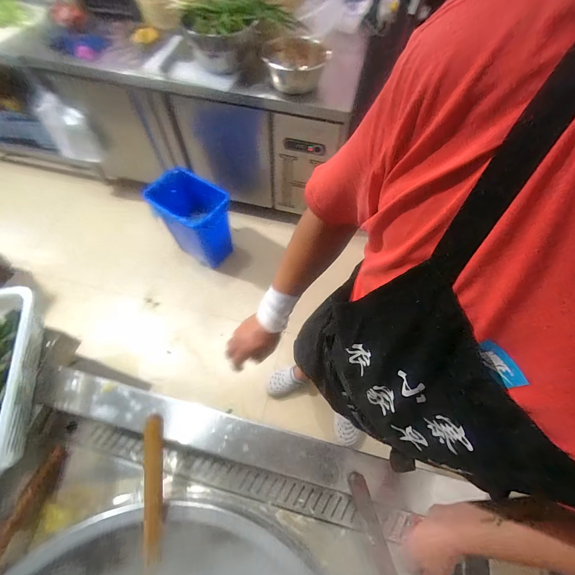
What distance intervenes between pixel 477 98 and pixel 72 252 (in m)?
2.024

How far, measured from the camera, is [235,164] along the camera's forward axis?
1.555 metres

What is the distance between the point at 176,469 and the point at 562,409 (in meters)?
0.673

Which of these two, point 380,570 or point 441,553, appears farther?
point 380,570

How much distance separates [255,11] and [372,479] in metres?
1.528

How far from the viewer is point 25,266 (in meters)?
1.597

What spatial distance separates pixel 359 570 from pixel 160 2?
1944 mm

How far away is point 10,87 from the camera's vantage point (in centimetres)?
180.2

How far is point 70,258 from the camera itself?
1655mm

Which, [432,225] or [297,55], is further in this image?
[297,55]

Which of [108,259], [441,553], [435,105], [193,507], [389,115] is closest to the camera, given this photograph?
[435,105]

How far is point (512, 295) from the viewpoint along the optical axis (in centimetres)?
19.1

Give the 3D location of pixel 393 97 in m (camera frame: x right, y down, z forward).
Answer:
(0.080, -0.143, 0.218)

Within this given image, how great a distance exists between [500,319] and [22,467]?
3.021 feet

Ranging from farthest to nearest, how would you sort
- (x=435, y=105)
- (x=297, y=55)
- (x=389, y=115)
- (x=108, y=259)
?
(x=108, y=259), (x=297, y=55), (x=389, y=115), (x=435, y=105)

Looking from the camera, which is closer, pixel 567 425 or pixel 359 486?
pixel 567 425

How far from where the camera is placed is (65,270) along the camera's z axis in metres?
1.602

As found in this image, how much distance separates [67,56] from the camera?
1.314 metres

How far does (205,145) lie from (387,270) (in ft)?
4.715

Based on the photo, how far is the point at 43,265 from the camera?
158.3cm

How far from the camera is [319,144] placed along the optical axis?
131.0 centimetres

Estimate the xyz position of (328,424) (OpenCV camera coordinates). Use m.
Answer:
(0.192, 0.633, 1.339)

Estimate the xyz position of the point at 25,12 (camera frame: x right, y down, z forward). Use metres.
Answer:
(-1.496, -1.575, 1.658)
